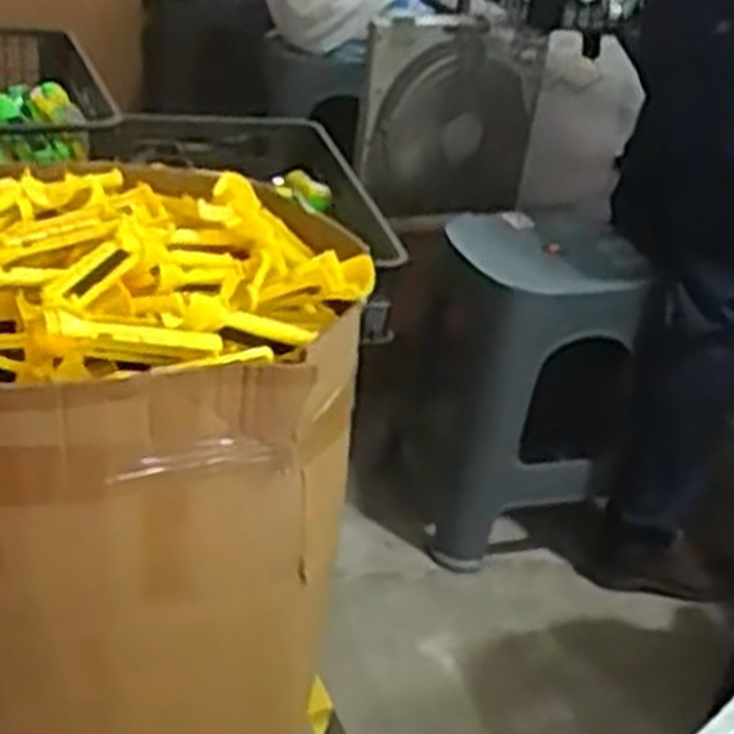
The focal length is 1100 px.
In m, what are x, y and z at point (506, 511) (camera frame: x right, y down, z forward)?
(0.244, 0.258, 1.937)

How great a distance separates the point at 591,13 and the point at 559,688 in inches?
51.33

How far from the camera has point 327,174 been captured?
2102 mm

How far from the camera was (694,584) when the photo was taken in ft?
6.17

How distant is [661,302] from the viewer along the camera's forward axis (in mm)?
1811

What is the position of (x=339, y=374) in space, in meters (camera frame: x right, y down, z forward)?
(-0.028, 0.010, 1.075)

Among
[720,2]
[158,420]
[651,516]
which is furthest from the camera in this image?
[651,516]

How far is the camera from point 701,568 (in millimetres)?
1884

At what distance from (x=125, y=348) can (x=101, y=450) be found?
3.70 inches

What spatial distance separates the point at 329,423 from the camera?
42.63 inches

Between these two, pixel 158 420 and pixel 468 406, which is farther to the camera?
pixel 468 406

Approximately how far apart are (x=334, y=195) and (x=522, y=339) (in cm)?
47.6

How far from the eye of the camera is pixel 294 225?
53.94 inches

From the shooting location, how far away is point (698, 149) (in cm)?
178.5

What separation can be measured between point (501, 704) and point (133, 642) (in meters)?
0.73

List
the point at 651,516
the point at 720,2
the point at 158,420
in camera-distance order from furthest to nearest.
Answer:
the point at 651,516, the point at 720,2, the point at 158,420

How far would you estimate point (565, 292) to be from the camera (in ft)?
5.91

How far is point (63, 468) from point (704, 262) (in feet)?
3.77

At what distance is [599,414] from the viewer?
1838 mm

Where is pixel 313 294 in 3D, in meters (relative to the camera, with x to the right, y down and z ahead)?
(-0.056, -0.069, 1.145)

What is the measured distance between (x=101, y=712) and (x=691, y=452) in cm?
109.9

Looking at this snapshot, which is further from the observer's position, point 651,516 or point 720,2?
point 651,516
